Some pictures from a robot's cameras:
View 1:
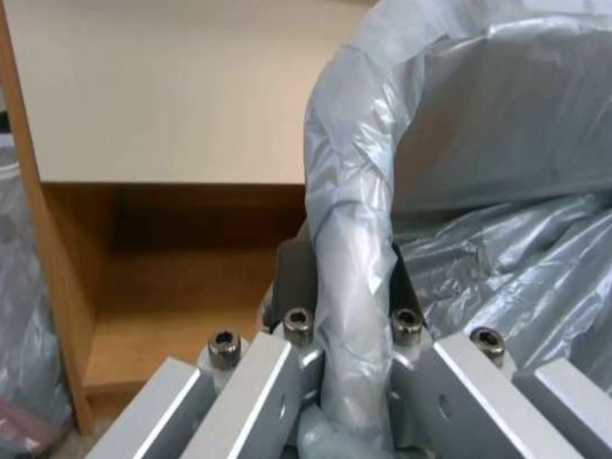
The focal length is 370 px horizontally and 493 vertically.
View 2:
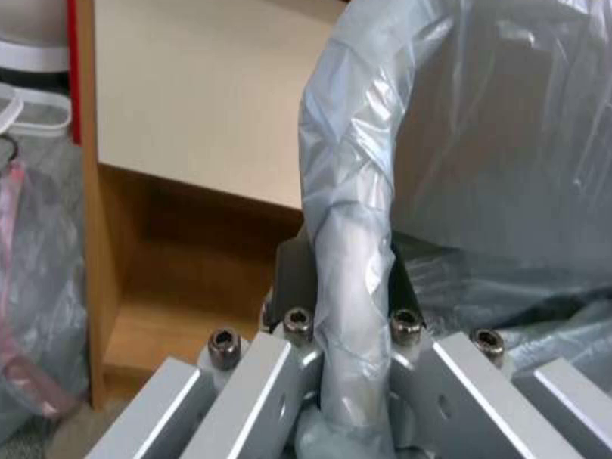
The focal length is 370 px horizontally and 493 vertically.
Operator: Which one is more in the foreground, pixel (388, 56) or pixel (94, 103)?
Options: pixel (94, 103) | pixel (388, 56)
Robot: pixel (388, 56)
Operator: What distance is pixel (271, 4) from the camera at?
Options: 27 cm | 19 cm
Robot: 27 cm
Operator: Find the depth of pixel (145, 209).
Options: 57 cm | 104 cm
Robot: 57 cm
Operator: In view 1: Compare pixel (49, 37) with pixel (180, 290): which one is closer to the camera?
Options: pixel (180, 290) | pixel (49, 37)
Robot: pixel (49, 37)
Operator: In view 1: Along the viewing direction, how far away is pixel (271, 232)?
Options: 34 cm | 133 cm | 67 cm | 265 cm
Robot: 67 cm
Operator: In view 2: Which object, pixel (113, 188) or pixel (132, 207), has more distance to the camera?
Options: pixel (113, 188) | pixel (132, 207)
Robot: pixel (132, 207)
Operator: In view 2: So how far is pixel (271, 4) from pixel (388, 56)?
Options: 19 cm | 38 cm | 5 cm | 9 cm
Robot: 19 cm
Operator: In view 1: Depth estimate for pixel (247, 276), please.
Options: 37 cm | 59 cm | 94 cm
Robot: 59 cm
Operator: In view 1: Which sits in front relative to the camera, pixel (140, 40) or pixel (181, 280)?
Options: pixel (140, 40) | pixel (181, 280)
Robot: pixel (140, 40)
